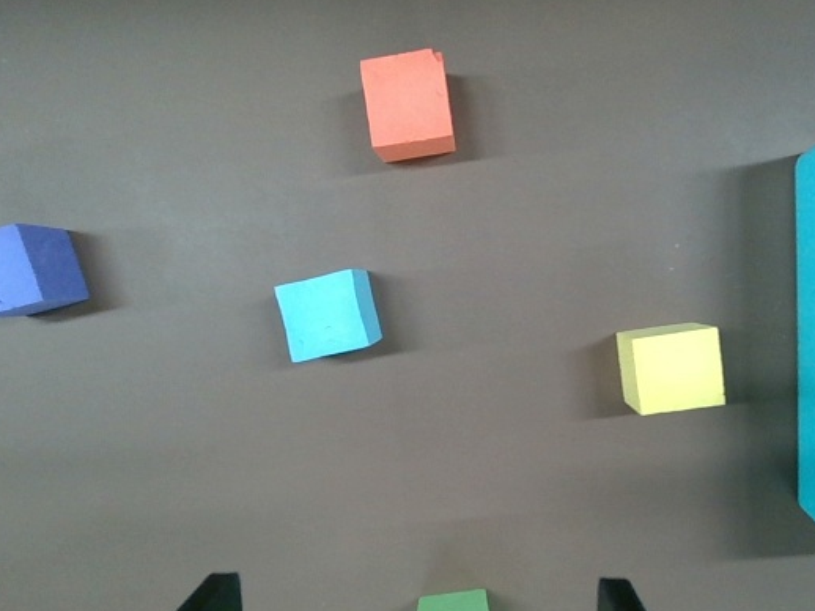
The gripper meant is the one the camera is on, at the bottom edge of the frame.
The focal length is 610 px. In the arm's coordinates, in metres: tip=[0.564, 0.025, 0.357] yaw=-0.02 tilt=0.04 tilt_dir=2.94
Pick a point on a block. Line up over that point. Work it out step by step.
Block: at (406, 98)
Spot straight below the gripper: (466, 392)
Offset right in the image: about -0.040 m
Offset up in the image: about 0.225 m
Image right, in the arm's axes = (cos(yaw), sin(yaw)) = (cos(-0.02), sin(-0.02)) = (1.000, -0.020)
Image up, in the arm's axes = (-sin(yaw), cos(yaw)) = (0.020, 1.000)
Move = offset right * image right + offset up * image up = -0.040 * (1.000, -0.020) + 0.225 * (0.020, 1.000) = (-0.036, 0.226) m
New position = tip + move = (0.564, 0.025) + (-0.036, 0.226) = (0.528, 0.251) m
Length of the move = sqrt((-0.036)^2 + 0.226^2) = 0.229 m
Lined up before moving (within 0.02 m)? 0.229 >= 0.02, so no
